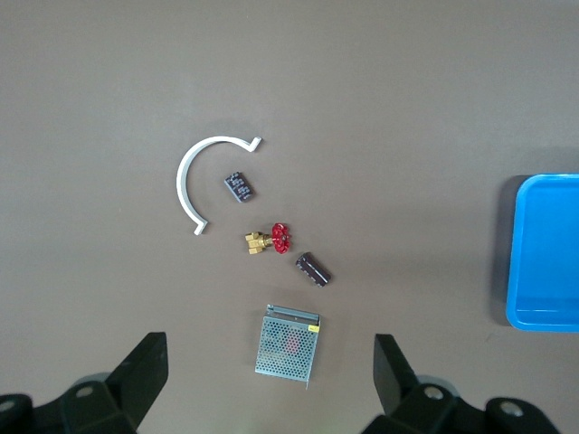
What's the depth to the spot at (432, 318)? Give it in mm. about 627 mm
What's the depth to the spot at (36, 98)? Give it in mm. about 616 mm
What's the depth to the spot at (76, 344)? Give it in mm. about 684 mm
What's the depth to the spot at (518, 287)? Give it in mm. about 604 mm
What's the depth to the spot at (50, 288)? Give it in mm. about 670 mm
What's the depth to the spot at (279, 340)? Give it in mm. about 614 mm
